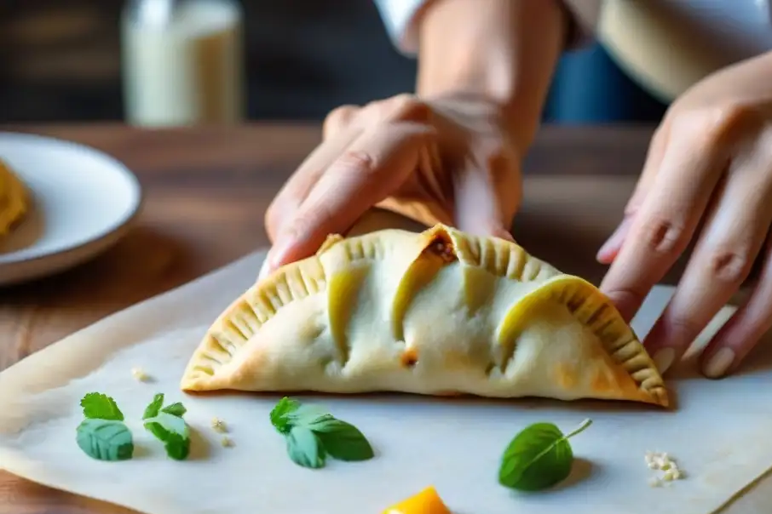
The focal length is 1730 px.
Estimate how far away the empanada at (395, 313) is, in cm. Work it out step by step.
Opposite edges: (183, 371), (665, 386)
Real span ≈ 17.2 cm
Span in pixels = √((665 - 183)² + (386 - 371)²) = 482 px
Distance = focal length × real span / span in pixels = 1730 × 17.2 / 482 = 61.7 cm
